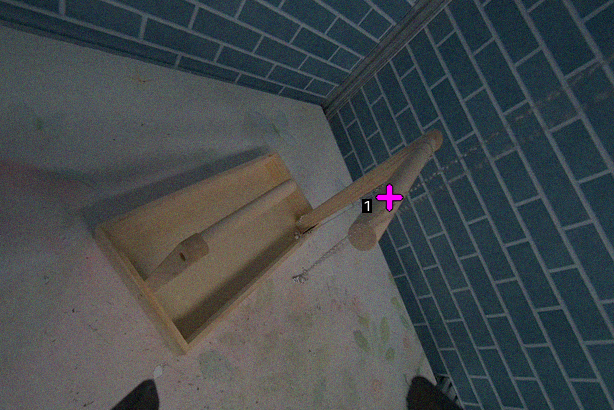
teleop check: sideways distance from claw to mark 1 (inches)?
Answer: right by 3 inches
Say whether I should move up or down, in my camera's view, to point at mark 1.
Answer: up
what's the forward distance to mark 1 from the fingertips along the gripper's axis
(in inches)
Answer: about 4 inches
